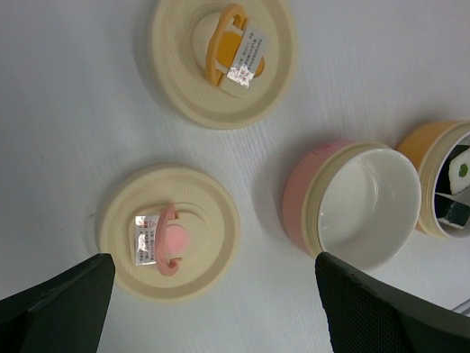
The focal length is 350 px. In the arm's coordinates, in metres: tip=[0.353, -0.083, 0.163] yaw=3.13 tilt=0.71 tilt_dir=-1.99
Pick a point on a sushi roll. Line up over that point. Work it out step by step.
Sushi roll: pixel (453, 213)
Going straight down, the gripper lands at: (156, 204)
Offset right in the picture ≈ 0.275 m
Offset up in the picture ≈ -0.021 m
Picture right, in the arm's axes = (cos(yaw), sin(yaw)) = (cos(3.13), sin(3.13)) = (-1.000, 0.012)
Picture up, in the arm's axes = (-sin(yaw), cos(yaw)) = (-0.012, -1.000)
Move = offset right × picture right + offset up × picture up = 0.275 × (-1.000, 0.012) + (-0.021) × (-0.012, -1.000) = (-0.275, 0.024) m
Target = tip + move = (0.353, -0.083) + (-0.275, 0.024) = (0.078, -0.059) m
Length of the move = √((-0.275)² + 0.024²) = 0.276 m
Lined up before the move (within 0.02 m)? 0.276 ≥ 0.02, so no
